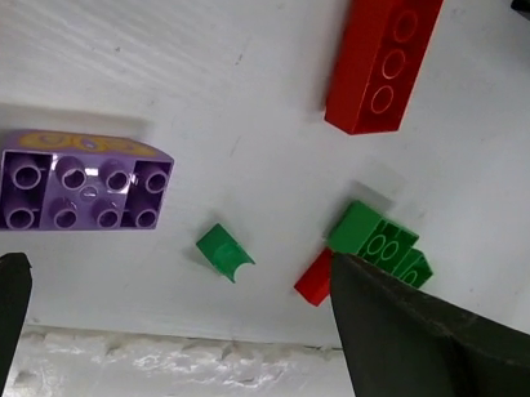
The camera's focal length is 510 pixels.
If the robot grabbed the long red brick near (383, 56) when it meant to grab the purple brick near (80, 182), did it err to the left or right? right
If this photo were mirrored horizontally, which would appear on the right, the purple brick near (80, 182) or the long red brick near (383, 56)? the purple brick
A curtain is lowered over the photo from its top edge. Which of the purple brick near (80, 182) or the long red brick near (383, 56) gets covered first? the long red brick
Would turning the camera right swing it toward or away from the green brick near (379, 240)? toward
